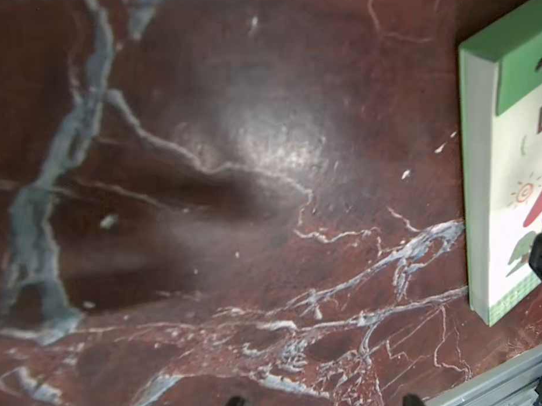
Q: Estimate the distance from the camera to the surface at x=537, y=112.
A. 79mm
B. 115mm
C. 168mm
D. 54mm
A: B
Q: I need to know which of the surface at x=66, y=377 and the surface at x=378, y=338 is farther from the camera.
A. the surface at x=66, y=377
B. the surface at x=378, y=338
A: B
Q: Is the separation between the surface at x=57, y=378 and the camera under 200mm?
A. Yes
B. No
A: A
